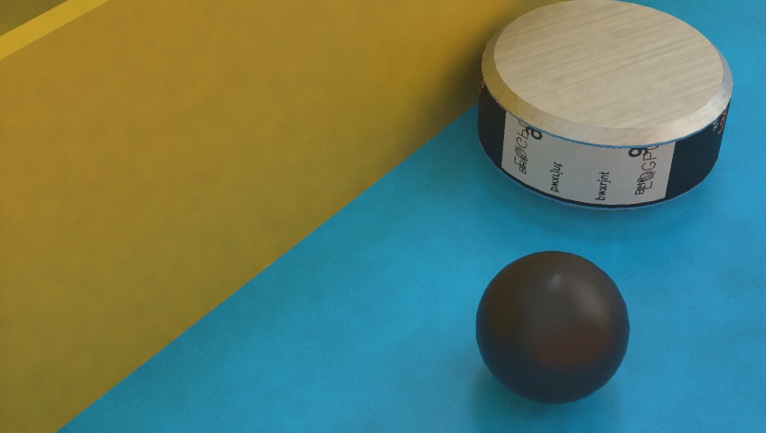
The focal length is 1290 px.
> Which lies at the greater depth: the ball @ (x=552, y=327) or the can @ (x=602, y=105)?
the can
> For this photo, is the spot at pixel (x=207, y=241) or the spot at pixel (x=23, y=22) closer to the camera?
the spot at pixel (x=207, y=241)
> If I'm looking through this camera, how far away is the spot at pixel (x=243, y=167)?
37.7 cm
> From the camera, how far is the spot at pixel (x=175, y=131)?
34.5 cm
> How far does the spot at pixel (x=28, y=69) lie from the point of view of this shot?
29.4 cm
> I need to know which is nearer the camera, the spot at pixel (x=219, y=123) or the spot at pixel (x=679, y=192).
the spot at pixel (x=219, y=123)
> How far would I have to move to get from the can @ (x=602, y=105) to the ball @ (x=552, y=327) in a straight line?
10.5 cm
